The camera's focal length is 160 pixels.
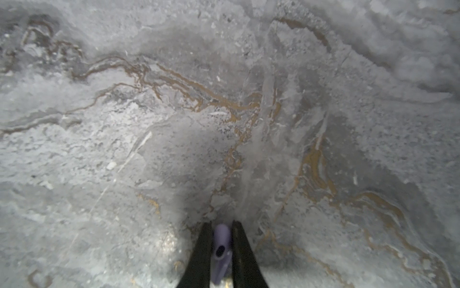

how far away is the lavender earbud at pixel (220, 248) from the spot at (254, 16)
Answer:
About 5.2in
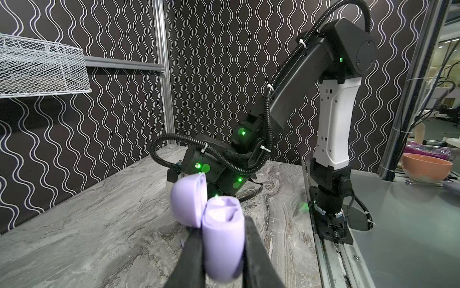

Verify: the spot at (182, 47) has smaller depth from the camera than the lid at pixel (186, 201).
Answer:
No
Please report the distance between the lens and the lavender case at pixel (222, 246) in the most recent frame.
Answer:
About 2.5in
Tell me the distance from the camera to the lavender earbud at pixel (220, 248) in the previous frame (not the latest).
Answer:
About 3.6in
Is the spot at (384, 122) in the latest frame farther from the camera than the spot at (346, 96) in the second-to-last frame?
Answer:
Yes
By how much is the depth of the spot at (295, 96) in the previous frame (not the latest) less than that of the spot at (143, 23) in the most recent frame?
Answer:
25.7in
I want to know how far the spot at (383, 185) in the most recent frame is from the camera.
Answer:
About 22.7in
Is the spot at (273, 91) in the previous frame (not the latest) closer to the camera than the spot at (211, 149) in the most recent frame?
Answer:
Yes
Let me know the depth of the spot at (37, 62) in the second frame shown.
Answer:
About 14.1in
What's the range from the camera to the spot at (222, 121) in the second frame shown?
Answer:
About 32.9in
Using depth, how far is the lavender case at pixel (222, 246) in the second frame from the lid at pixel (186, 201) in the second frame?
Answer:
About 0.9in
